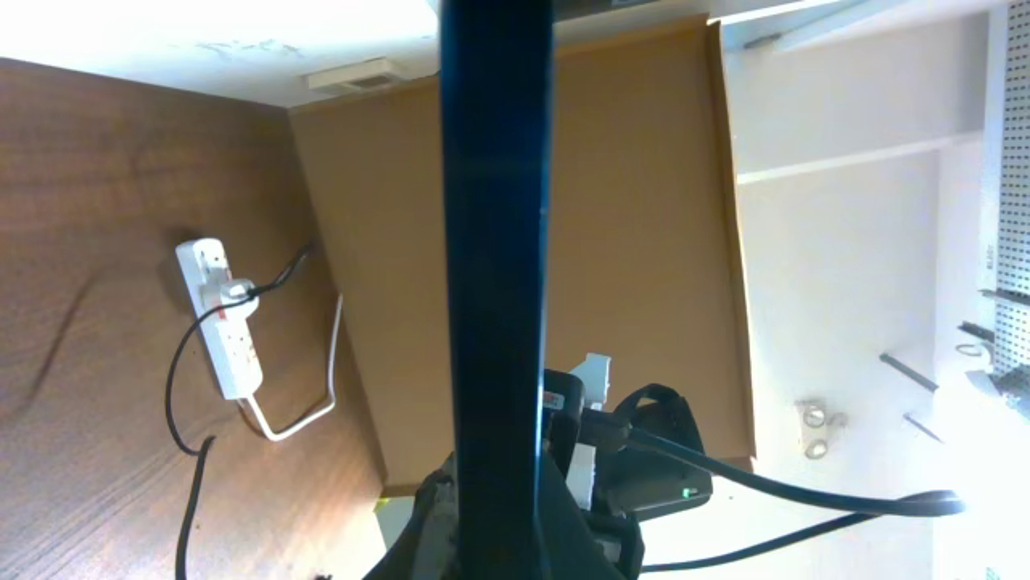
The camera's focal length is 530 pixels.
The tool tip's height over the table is 43.4 centimetres.
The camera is 44.9 centimetres above the table.
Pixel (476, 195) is 44.2 centimetres above the table.
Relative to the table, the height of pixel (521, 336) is 44.4 centimetres.
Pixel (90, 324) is 0.0 centimetres above the table.
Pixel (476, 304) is 44.0 centimetres above the table.
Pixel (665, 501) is 48.4 centimetres above the table.
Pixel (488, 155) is 44.4 centimetres above the table.
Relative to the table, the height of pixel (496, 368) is 44.1 centimetres.
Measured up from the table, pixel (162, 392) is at 0.0 centimetres.
